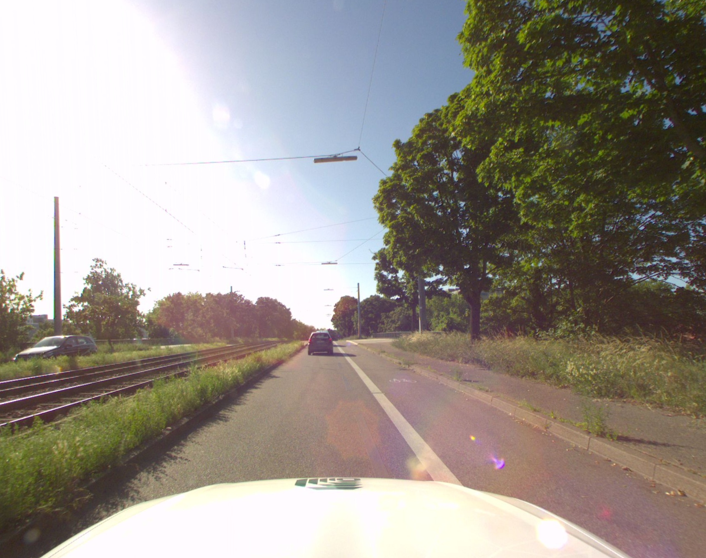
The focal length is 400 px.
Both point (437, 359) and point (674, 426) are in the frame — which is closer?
point (674, 426)

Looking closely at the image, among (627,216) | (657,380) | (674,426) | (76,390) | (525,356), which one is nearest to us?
(674,426)

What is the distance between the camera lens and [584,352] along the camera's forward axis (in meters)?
9.64

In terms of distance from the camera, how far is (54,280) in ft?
85.2

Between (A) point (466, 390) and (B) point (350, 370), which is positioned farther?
(B) point (350, 370)

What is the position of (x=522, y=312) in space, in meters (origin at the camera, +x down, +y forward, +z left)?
(2.10, 25.27, -10.29)

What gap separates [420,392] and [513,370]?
3110 millimetres

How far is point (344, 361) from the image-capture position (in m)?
19.5

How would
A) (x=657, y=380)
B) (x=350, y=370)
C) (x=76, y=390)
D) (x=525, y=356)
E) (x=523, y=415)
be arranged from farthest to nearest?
(x=350, y=370)
(x=525, y=356)
(x=76, y=390)
(x=657, y=380)
(x=523, y=415)

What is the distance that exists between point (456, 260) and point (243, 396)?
9.85 metres

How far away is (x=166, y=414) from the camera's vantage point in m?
5.19

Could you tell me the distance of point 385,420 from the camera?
6.50 meters

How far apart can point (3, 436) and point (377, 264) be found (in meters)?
26.7

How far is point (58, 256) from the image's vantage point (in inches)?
1039

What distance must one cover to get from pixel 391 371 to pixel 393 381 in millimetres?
3118

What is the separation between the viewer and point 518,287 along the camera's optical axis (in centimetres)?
2244

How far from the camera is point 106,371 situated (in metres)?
15.1

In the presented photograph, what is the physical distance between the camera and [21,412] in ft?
22.2

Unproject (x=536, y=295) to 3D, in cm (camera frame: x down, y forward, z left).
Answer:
(105, 2438, -1062)

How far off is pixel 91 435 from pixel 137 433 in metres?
0.80

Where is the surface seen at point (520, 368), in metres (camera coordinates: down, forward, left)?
(2.40, 10.93, -4.47)

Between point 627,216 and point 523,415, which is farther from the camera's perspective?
point 627,216

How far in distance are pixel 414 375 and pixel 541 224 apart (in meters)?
5.99
